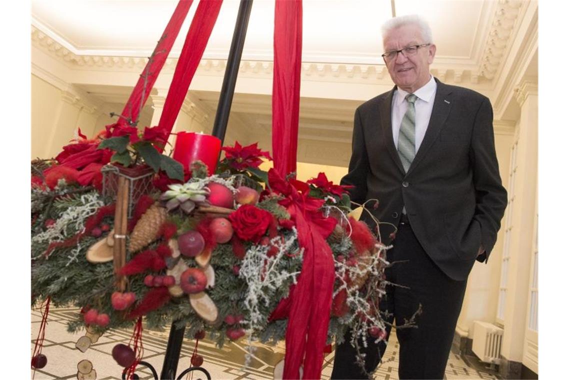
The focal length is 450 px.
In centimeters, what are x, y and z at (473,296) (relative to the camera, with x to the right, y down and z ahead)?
(247, 140, 585)

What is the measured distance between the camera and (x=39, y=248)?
75cm

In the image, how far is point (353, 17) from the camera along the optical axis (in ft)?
18.2

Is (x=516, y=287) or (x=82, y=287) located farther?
(x=516, y=287)

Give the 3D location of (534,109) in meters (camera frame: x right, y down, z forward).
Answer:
(2.55, -0.82, 4.55)

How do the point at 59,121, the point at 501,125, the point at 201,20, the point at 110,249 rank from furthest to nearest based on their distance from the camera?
the point at 59,121, the point at 501,125, the point at 201,20, the point at 110,249

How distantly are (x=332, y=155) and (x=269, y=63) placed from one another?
3.19 metres

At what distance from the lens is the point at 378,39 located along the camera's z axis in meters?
5.96

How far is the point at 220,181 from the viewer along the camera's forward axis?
31.6 inches

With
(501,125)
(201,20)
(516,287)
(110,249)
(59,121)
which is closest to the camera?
(110,249)

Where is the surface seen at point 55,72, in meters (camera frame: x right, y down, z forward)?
(-4.08, -2.09, 7.91)

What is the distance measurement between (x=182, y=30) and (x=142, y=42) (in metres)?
1.13

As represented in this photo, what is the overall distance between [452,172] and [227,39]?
5.91 m

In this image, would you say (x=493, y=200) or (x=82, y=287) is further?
(x=493, y=200)

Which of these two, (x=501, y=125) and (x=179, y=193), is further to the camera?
(x=501, y=125)

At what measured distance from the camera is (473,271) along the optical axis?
19.3ft

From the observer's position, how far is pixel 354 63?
6.52 m

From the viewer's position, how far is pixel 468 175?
1355 millimetres

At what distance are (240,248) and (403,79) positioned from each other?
904 mm

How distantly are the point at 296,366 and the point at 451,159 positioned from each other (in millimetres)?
841

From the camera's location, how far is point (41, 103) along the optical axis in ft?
26.0

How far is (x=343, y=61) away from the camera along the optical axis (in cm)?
659

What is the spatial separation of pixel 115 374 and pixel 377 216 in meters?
1.99
